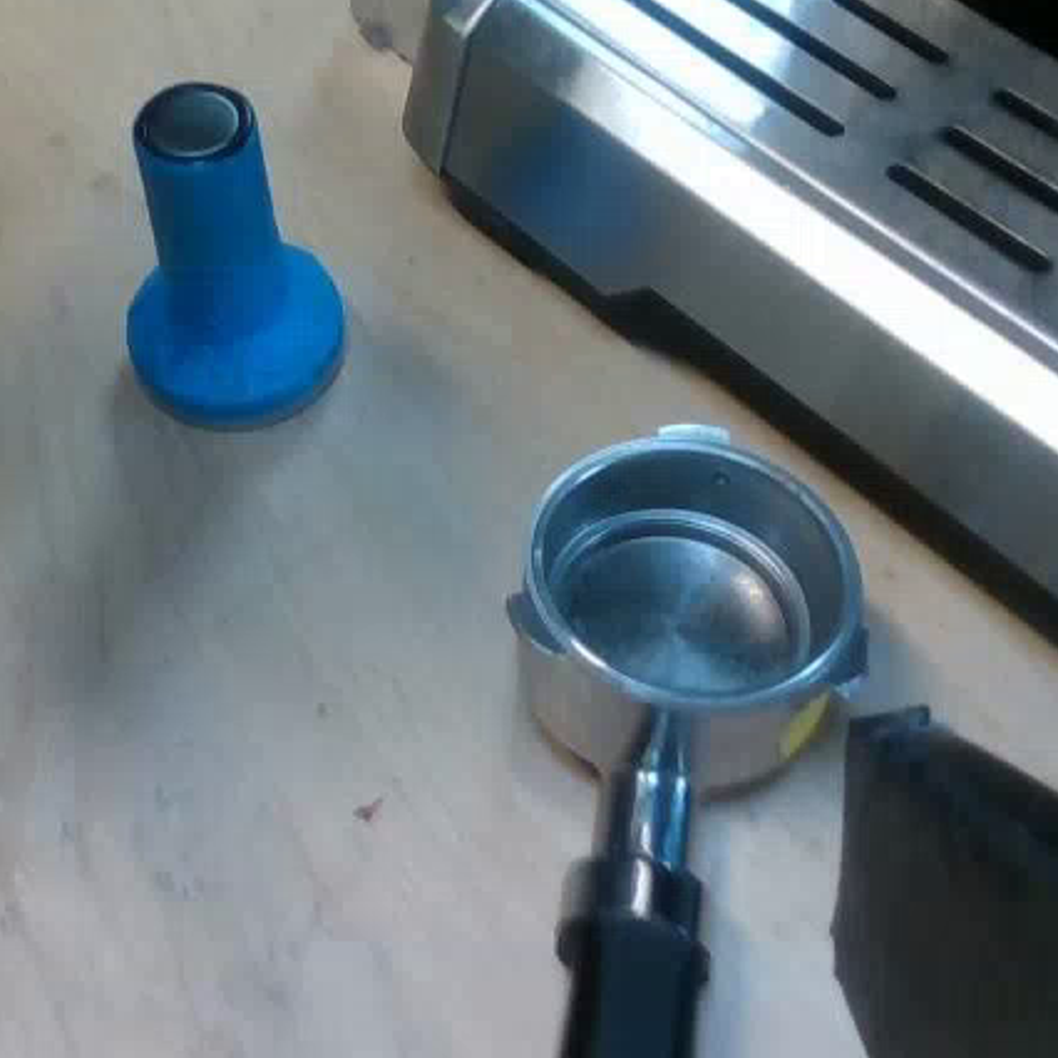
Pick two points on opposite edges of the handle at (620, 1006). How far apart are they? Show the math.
Real size ~ 2.0 cm
Endpoints: (569, 1004), (693, 1010)
Apparent size = sqrt((693 - 569)**2 + (1010 - 1004)**2) = 124 px
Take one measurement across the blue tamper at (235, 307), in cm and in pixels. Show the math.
Real size ~ 7.4 cm
Endpoints: (235, 93), (235, 425)
Apparent size = 425 - 93 = 332 px
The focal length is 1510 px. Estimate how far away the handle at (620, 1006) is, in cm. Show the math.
Depth = focal length * real size / apparent size = 1510 * 2.0 / 124 = 24.4 cm
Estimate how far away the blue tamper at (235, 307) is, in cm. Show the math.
Depth = focal length * real size / apparent size = 1510 * 7.4 / 332 = 33.7 cm
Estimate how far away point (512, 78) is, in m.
0.33
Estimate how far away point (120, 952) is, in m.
0.28
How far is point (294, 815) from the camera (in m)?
0.29
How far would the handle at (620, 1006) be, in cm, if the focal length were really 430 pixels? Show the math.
Depth = focal length * real size / apparent size = 430 * 2.0 / 124 = 6.9 cm
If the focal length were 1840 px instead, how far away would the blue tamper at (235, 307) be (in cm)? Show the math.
Depth = focal length * real size / apparent size = 1840 * 7.4 / 332 = 41.0 cm
